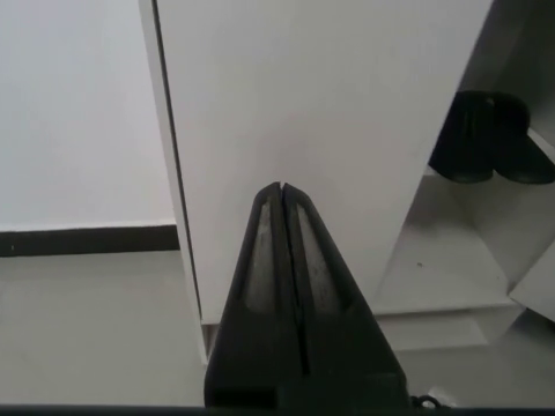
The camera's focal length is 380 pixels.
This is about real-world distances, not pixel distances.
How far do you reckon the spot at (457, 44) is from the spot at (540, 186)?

36.9 cm

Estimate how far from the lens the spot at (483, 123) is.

52.9 cm

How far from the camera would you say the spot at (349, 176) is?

37.3 cm

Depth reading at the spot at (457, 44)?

30.0 cm

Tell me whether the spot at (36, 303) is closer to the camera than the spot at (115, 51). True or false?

false

